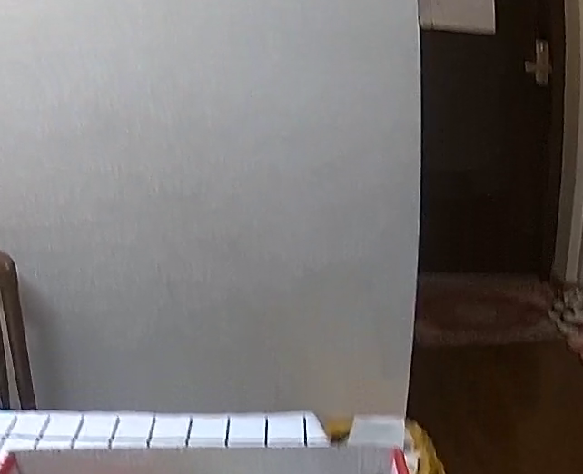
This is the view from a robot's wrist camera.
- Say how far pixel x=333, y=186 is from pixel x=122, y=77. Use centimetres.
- Best guess: 44.9 cm.
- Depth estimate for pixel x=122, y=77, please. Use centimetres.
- 122.6 cm.
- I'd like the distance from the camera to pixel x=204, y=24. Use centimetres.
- Roughly 121.4 cm from the viewpoint.
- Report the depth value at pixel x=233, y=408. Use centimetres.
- It's 143.3 cm away.
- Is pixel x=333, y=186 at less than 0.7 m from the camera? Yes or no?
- no
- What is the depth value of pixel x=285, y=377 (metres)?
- 1.425 m, roughly.
